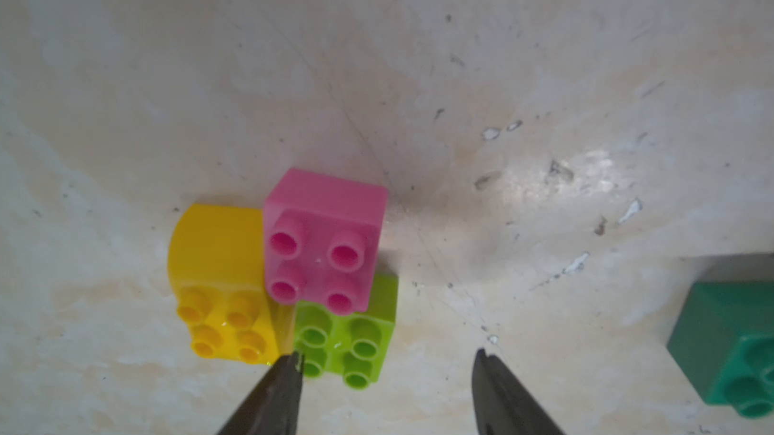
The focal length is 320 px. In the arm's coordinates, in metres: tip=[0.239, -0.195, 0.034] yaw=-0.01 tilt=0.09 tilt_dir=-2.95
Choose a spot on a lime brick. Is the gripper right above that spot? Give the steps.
Lime brick: at (342, 335)
Where the gripper would land: (380, 353)
Error right in the picture ~ -0.013 m
Error up in the picture ~ 0.003 m
Picture right, in the arm's axes = (cos(yaw), sin(yaw)) = (cos(-0.01), sin(-0.01)) = (1.000, -0.010)
Picture up, in the arm's axes = (-sin(yaw), cos(yaw)) = (0.010, 1.000)
Move = error right * picture right + error up * picture up = -0.013 * (1.000, -0.010) + 0.003 * (0.010, 1.000) = (-0.013, 0.003) m
Goal = tip + move = (0.239, -0.195) + (-0.013, 0.003) = (0.226, -0.192) m
Distance to move = sqrt((-0.013)**2 + 0.003**2) = 0.013 m
Lined up (within 0.02 m)? 0.013 < 0.02, so yes
